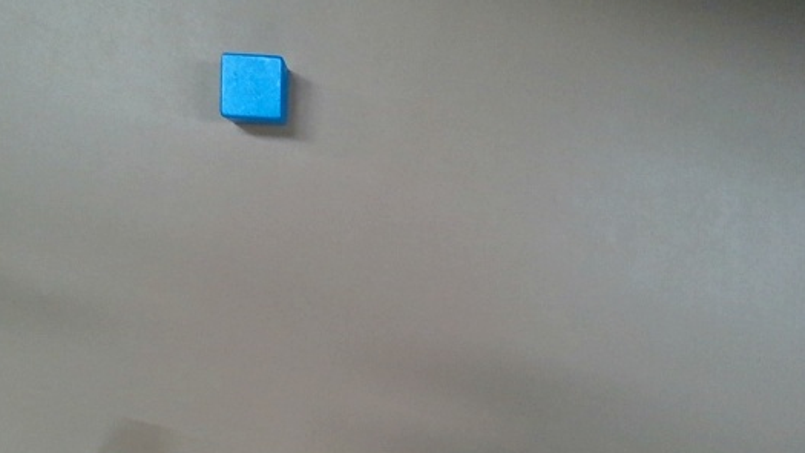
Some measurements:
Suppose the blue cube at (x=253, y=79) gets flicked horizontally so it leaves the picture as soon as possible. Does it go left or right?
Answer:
left
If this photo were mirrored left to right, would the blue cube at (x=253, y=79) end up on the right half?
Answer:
yes
